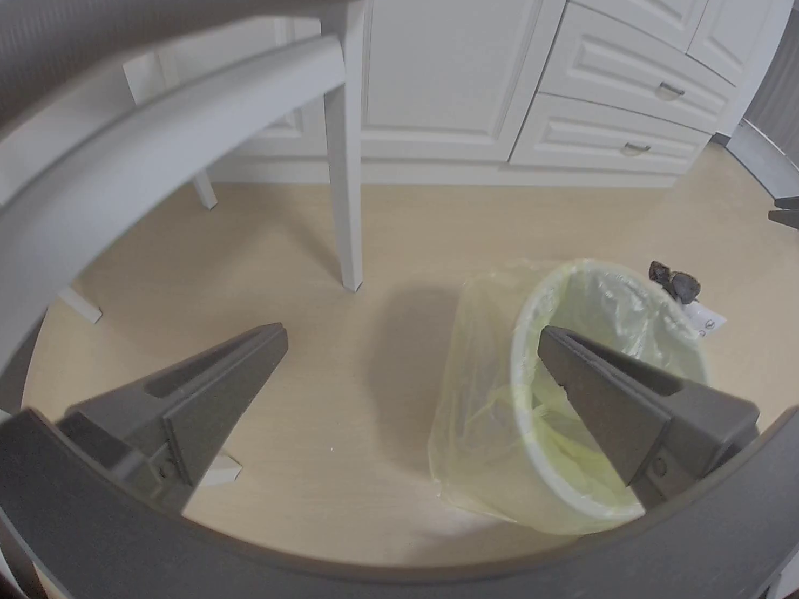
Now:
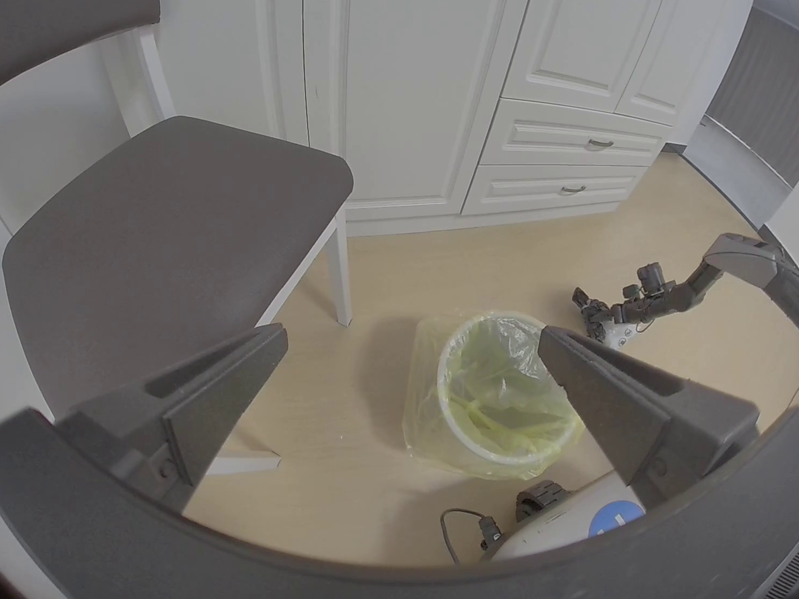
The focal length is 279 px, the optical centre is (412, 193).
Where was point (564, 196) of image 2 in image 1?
[626, 156]
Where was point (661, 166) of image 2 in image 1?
[708, 154]
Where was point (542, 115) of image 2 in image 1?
[614, 36]
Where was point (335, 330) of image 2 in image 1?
[338, 295]
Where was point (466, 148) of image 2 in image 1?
[524, 65]
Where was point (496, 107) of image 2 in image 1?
[562, 13]
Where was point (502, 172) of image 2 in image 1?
[563, 109]
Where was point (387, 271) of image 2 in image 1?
[414, 226]
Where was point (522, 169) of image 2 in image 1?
[586, 108]
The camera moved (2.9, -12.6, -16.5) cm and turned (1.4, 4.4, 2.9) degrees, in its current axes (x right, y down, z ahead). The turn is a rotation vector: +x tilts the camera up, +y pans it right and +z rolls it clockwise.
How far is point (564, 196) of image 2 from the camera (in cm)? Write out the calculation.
In image 1: (626, 156)
Lens distortion: too large to triangulate
Depth by eye ≈ 88.1 cm
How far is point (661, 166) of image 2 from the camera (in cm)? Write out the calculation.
In image 1: (708, 154)
Lens distortion: too large to triangulate
Depth by eye ≈ 159.0 cm
